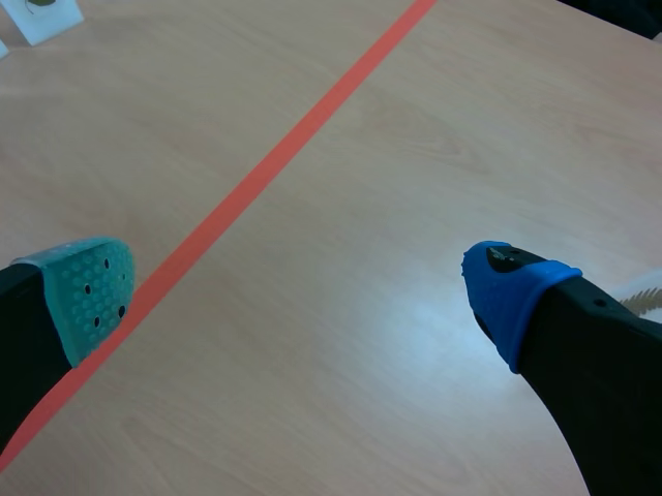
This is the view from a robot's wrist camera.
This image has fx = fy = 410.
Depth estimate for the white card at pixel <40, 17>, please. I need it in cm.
About 40.3 cm.
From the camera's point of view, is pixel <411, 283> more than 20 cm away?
yes
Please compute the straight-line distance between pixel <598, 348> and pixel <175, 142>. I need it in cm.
Approximately 37.4 cm.
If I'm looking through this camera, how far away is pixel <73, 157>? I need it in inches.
It's roughly 14.0 in from the lens.
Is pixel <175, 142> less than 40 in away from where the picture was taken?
yes
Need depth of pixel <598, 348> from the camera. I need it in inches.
Depth: 2.8 in.
